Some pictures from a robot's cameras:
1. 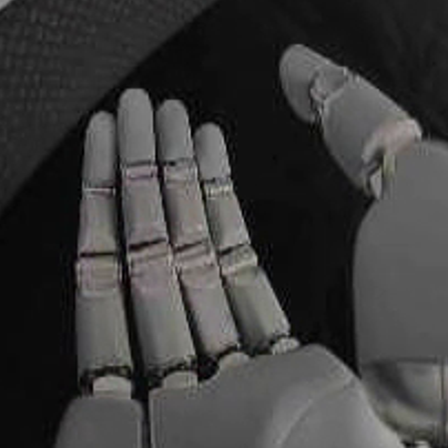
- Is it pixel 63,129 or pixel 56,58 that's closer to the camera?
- pixel 56,58
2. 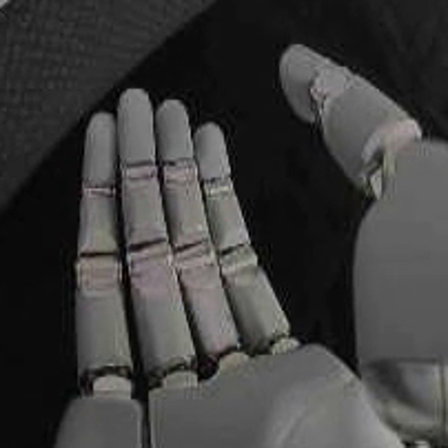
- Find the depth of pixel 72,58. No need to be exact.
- 19 cm
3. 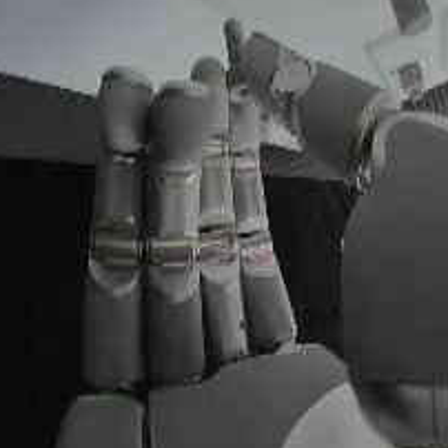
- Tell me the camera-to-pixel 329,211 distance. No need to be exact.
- 152 cm
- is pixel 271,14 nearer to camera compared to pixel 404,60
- yes
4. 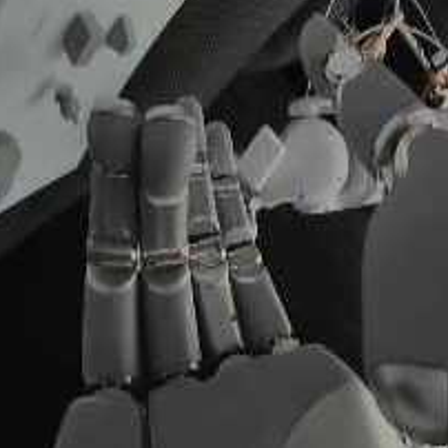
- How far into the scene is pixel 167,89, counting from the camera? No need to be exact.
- 41 cm
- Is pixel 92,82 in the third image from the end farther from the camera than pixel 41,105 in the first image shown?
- yes
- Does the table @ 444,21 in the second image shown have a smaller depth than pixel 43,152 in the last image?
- no
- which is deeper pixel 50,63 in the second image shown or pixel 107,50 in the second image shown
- pixel 107,50 in the second image shown
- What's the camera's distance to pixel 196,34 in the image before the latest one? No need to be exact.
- 16 cm
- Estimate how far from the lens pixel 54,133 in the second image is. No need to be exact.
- 22 cm
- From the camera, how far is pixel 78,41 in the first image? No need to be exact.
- 18 cm
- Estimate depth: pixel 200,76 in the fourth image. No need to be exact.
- 49 cm
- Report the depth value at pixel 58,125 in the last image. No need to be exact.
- 24 cm
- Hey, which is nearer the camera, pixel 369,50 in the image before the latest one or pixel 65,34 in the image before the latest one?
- pixel 65,34 in the image before the latest one
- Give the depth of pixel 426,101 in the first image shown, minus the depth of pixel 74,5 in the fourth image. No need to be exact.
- 70 cm
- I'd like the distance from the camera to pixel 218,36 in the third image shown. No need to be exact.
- 17 cm
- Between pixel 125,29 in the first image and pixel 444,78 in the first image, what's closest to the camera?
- pixel 125,29 in the first image
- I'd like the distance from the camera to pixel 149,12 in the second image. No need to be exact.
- 23 cm
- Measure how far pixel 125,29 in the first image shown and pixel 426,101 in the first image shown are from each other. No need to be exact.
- 104 cm
